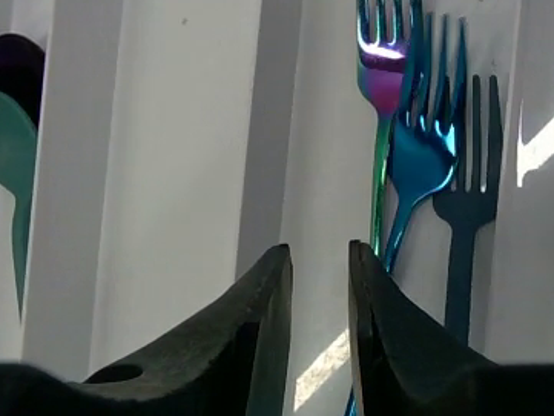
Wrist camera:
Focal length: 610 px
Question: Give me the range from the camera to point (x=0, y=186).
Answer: 28.3 cm

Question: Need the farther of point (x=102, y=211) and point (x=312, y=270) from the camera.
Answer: Point (x=102, y=211)

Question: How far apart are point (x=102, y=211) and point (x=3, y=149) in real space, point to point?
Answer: 4.8 cm

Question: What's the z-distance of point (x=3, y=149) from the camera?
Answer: 25.9 cm

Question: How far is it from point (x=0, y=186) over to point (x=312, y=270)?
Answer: 15.4 cm

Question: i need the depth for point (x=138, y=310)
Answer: 24.9 cm

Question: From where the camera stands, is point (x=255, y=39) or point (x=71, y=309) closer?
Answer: Point (x=255, y=39)

